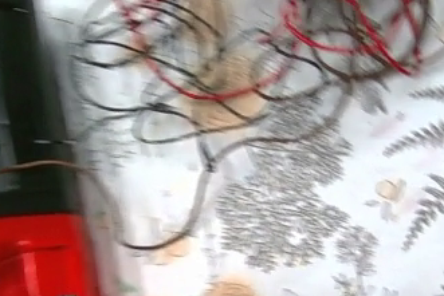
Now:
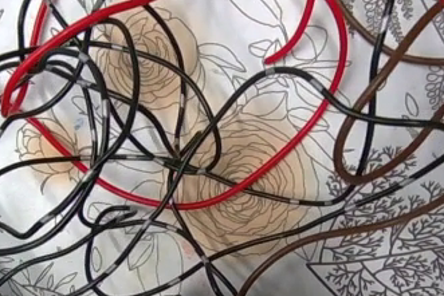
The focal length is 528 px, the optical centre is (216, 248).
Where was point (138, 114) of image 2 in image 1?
[188, 44]
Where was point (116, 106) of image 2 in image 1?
[178, 37]
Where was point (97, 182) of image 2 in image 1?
[153, 72]
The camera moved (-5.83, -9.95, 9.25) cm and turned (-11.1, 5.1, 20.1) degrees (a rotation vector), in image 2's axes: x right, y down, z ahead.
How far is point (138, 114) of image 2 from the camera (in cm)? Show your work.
Same point in image 1: (188, 44)
Lens distortion: small
With the camera's turn undone = (188, 44) rotated by (11.1, -5.1, -20.1) degrees = (40, -53)
Parallax in y = -53 - 114 = -167 px
Pixels from centre = -53 - 248 = -301 px
Depth = (focal length * move down - pixels from centre * move ahead) / parallax = (528 * (-9.95) - (-301) * 9.25) / (-167) = (-5253.6 - (-2784.25)) / (-167) = -2469.35 / (-167) = 14.8 cm
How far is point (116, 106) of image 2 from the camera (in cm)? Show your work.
Same point in image 1: (178, 37)
Lens distortion: small
With the camera's turn undone = (178, 37) rotated by (11.1, -5.1, -20.1) degrees = (27, -57)
Parallax in y = -57 - 106 = -163 px
Pixels from centre = -57 - 248 = -305 px
Depth = (focal length * move down - pixels from centre * move ahead) / parallax = (528 * (-9.95) - (-305) * 9.25) / (-163) = (-5253.6 - (-2821.25)) / (-163) = -2432.35 / (-163) = 14.9 cm
